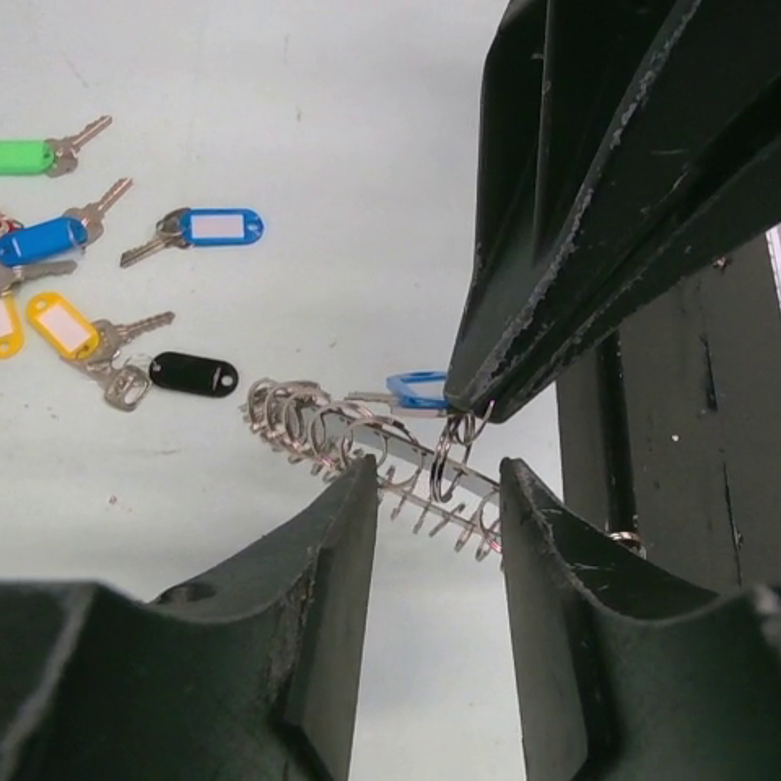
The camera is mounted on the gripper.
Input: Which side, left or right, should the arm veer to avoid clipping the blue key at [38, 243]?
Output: right
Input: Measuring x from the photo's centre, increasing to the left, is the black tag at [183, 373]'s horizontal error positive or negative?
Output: positive
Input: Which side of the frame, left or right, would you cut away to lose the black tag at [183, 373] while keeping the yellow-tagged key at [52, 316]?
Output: right
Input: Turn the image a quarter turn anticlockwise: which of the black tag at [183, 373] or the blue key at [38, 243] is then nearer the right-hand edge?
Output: the black tag
